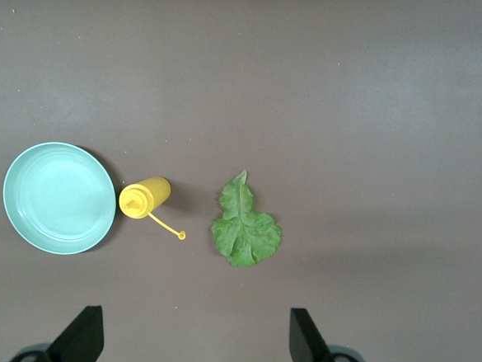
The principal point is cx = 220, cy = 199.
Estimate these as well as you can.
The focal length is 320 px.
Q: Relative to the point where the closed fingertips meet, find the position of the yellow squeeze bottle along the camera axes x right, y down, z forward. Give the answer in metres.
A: [-0.091, -0.060, 0.255]
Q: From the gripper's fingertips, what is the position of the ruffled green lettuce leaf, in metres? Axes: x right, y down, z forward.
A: [0.055, -0.015, 0.396]
